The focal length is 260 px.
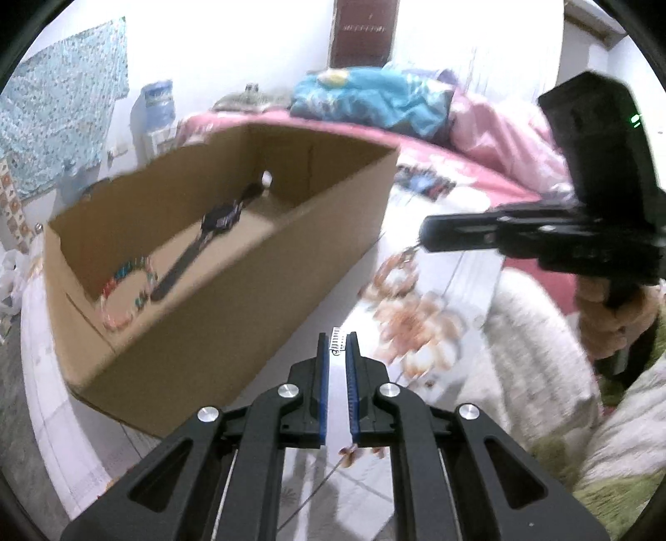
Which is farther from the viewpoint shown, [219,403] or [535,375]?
[535,375]

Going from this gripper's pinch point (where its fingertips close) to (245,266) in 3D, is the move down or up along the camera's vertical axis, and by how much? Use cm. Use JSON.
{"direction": "up", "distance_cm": 4.1}

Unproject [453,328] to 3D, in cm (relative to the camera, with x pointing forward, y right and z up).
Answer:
(21.9, 11.2, -4.5)

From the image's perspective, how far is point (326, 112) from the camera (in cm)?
63.7

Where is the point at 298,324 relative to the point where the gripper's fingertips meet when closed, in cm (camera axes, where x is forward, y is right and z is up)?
(7.3, -2.8, -0.1)

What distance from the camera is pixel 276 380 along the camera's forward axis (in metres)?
0.175

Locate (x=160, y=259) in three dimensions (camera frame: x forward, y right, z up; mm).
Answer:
(247, -202, 24)

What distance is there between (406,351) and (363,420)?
14.2 centimetres

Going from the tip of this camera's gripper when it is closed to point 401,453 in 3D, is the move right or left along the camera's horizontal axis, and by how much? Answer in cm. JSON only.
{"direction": "right", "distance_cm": 1.8}

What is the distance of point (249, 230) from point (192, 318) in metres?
0.220

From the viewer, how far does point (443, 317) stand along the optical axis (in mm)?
228

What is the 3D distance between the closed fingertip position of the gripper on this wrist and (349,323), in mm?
87

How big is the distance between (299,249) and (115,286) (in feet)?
0.777

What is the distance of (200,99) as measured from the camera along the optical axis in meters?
1.472

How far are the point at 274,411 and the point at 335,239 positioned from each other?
137mm

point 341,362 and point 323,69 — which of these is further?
point 323,69

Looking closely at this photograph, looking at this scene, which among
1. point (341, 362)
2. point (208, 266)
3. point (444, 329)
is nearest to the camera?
point (341, 362)

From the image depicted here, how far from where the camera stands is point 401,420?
64 mm

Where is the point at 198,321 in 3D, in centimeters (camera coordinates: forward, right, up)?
(9.5, -5.6, -1.7)

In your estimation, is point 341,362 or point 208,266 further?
point 208,266

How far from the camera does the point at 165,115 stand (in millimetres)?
1241

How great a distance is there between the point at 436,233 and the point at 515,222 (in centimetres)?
4.3

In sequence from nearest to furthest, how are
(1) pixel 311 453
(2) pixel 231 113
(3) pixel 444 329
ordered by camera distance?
(1) pixel 311 453
(3) pixel 444 329
(2) pixel 231 113

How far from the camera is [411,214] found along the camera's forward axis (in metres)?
0.324

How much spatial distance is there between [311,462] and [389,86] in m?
0.933

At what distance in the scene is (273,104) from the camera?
0.727 metres

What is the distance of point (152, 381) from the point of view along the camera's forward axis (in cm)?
8.1
